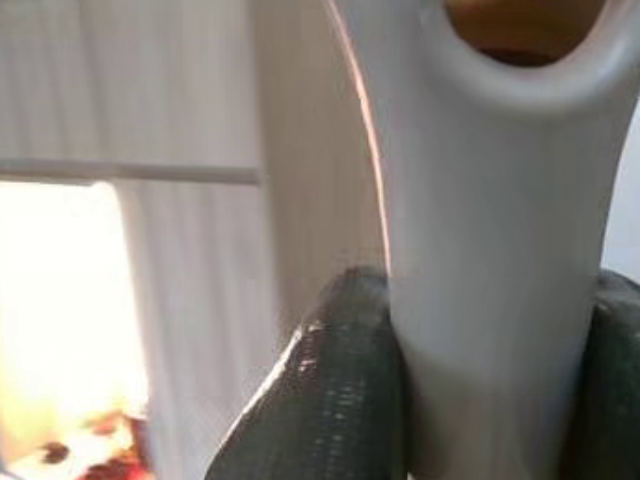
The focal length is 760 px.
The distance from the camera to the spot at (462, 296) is 70 millimetres.
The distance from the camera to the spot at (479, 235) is 66 millimetres.
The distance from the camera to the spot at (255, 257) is 1139 millimetres.
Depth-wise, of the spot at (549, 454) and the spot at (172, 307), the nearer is the spot at (549, 454).
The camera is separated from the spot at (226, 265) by 1188 millimetres.
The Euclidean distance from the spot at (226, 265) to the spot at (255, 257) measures 70 millimetres.
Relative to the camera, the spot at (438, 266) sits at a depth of 70 millimetres.
